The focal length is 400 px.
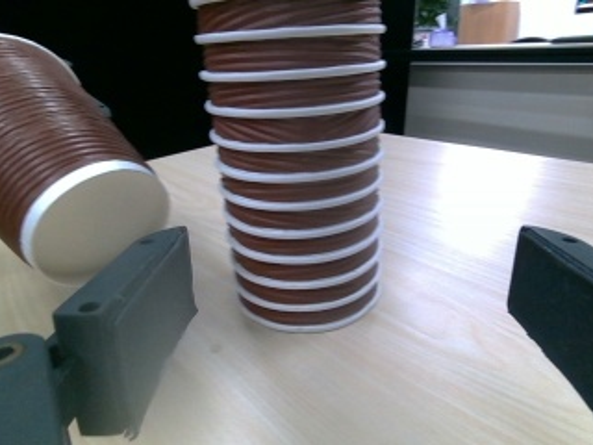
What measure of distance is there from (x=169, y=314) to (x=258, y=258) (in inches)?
4.74

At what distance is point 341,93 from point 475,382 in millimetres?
138

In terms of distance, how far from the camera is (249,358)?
0.647 feet

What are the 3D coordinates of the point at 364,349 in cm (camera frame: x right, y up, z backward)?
(3.4, -6.3, -19.7)

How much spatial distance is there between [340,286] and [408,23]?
4.686 feet

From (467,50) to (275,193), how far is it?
153.7cm

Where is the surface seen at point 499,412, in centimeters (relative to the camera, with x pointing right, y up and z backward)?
(8.2, -7.7, -15.7)

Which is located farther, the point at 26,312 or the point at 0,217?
the point at 26,312

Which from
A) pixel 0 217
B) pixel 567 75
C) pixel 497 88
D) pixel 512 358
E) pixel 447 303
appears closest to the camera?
pixel 0 217

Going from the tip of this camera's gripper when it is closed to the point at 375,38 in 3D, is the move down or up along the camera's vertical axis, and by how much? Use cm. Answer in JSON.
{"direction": "up", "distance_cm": 8.9}

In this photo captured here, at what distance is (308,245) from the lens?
0.632ft

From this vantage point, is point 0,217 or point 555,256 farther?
point 0,217

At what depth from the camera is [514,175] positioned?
1.364 ft

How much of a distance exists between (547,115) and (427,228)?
142.3 cm

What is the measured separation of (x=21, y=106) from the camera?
172 millimetres

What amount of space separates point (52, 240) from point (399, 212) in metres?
0.262

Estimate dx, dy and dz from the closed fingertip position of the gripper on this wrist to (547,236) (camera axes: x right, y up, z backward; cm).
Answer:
(4.2, 0.3, 2.4)

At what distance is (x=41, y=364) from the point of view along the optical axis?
56mm

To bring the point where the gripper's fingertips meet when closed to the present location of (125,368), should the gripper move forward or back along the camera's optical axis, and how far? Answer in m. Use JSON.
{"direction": "back", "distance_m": 0.048}

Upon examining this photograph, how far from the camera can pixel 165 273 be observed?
0.079 m

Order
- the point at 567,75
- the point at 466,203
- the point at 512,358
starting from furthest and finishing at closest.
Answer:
the point at 567,75, the point at 466,203, the point at 512,358

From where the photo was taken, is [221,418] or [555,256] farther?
[221,418]

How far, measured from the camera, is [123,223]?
0.183 meters

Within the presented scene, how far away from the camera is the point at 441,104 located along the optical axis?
1.701 m

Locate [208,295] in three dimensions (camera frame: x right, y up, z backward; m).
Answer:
(-0.054, -0.045, -0.251)

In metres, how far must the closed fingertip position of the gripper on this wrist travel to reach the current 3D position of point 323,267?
0.088

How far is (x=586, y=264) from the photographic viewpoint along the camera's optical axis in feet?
0.248
